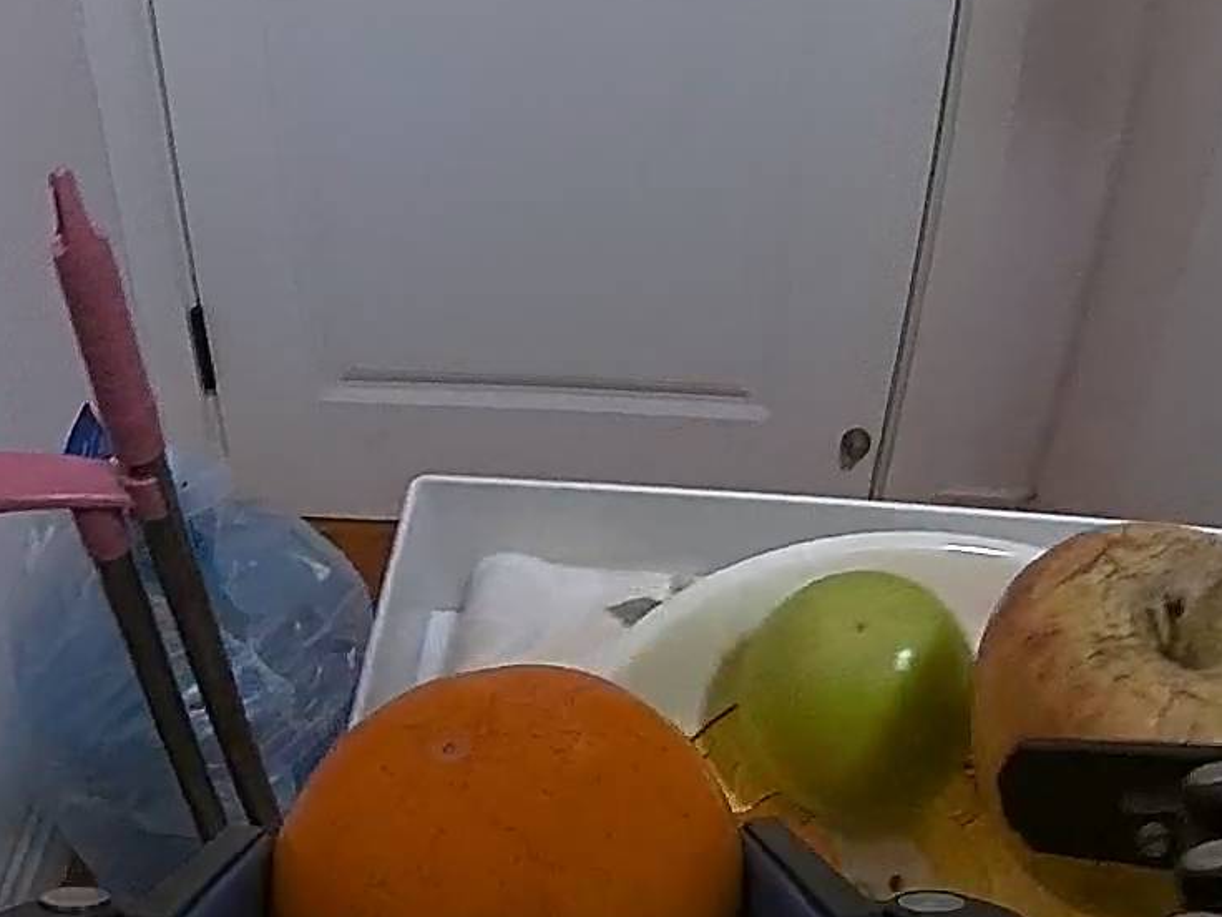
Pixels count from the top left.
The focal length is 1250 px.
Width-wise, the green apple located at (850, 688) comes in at 5.2 cm.
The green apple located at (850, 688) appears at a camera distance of 25.0 cm.
